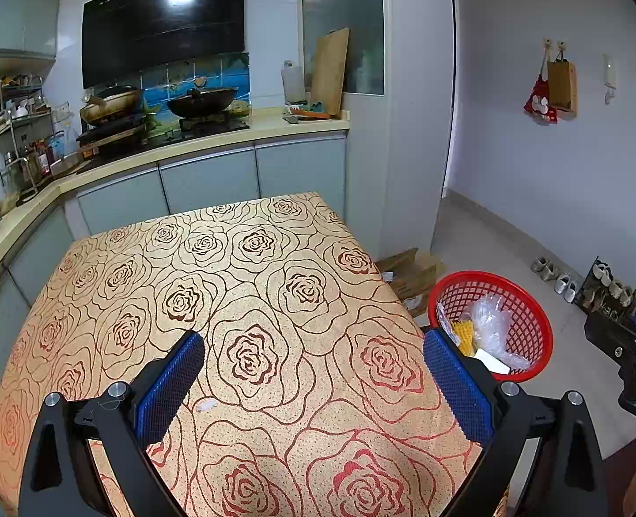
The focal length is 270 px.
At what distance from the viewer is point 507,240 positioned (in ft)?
5.544

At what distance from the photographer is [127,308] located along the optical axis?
12.74 inches

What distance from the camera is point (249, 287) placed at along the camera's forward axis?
0.367 m

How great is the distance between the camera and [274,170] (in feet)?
3.250

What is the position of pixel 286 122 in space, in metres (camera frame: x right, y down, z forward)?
(-0.125, -0.553, 1.001)

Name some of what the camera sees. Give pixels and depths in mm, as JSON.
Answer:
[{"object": "tabletop", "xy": [272, 285], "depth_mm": 368}, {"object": "small pale scrap", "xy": [206, 405], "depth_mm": 223}, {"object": "red basket", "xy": [533, 316], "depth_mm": 320}]

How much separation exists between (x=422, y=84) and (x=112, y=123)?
1157 mm

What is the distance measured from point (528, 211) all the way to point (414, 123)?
1.408 metres

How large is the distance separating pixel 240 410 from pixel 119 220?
3.087ft

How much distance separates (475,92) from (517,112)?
416 mm

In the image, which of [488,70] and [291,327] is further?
[488,70]

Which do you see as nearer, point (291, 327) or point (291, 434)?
point (291, 434)

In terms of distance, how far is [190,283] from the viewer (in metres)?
0.371

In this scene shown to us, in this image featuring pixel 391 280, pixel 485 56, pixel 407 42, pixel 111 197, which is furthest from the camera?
pixel 485 56

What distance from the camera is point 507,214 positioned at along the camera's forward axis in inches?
67.59

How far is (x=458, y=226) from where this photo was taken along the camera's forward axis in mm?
1838

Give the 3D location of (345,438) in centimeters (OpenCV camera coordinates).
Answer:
(2.5, 15.9, 20.1)

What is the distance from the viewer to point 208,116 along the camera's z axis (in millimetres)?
1008
